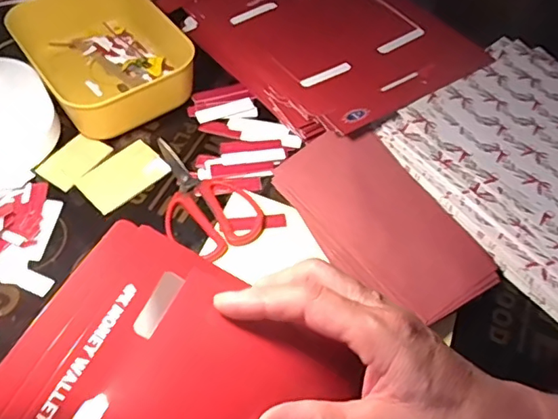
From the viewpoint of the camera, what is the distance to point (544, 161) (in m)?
0.48

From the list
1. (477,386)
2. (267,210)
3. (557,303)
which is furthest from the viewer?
(267,210)

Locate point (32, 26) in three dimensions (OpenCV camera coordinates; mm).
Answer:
(-267, -198, 581)

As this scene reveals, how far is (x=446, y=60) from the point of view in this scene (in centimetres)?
55.2

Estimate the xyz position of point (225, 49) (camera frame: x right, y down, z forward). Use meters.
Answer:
(-0.058, -0.173, 0.579)

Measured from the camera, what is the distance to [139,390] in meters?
0.26

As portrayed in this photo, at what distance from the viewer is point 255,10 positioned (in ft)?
2.00

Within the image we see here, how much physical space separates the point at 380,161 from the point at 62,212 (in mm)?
290

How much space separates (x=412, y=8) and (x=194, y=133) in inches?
11.22

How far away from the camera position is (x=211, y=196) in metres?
0.49

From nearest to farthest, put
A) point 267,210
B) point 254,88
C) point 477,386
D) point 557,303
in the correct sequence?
point 477,386, point 557,303, point 267,210, point 254,88

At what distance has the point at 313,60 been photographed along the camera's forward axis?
1.762 ft

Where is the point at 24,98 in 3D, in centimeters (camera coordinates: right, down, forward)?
(-25.0, -10.9, 52.6)

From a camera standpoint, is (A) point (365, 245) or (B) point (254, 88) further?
(B) point (254, 88)

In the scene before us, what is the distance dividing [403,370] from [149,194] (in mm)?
303

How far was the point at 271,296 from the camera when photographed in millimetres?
291

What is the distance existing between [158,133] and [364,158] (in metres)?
0.21

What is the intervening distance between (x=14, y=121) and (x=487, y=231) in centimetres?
44.2

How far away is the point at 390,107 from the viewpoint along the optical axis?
513 mm

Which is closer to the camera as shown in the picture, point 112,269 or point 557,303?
point 112,269

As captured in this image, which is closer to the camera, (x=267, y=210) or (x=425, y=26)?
(x=267, y=210)

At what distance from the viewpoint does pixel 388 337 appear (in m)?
0.27

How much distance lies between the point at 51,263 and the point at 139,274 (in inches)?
6.84
